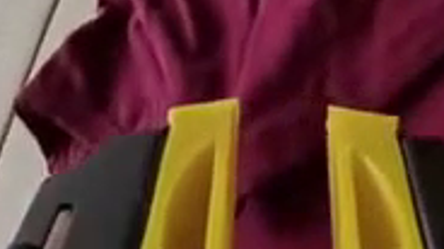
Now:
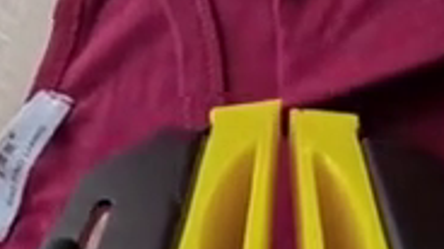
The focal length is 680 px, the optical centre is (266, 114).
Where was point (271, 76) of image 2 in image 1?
hidden
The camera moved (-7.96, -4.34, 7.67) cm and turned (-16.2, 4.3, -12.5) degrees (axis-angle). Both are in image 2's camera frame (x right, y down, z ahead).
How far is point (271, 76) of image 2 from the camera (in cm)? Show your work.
In image 1: hidden, so can't triangulate
Depth by eye ≈ 34.4 cm
